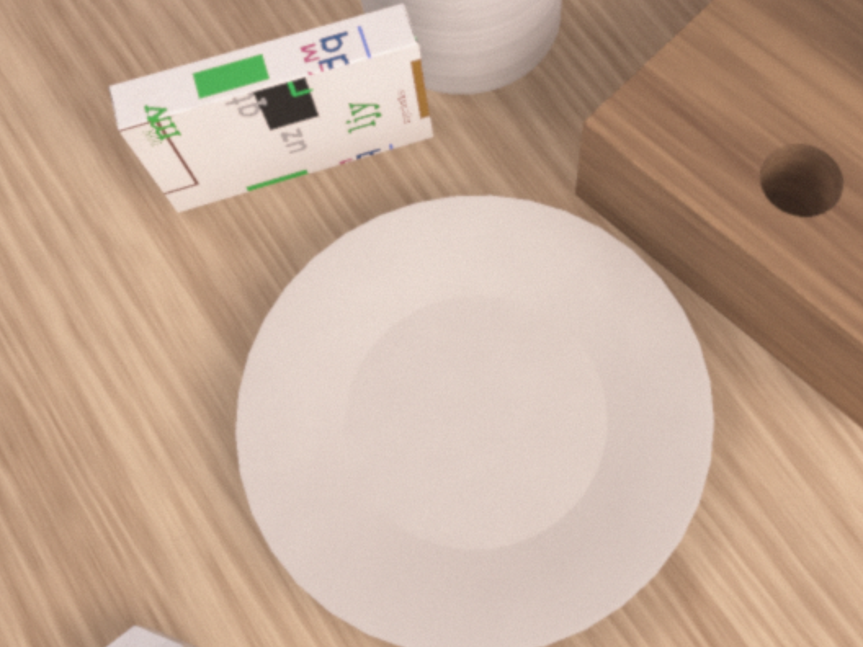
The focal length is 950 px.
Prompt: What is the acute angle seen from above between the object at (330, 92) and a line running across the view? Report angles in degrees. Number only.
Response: 17

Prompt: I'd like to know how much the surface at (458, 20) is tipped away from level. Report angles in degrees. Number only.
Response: 90

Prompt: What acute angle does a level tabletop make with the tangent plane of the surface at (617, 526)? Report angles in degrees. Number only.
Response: 21

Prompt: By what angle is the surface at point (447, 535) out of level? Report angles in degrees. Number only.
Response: 0

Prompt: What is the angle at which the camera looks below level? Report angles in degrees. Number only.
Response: 68

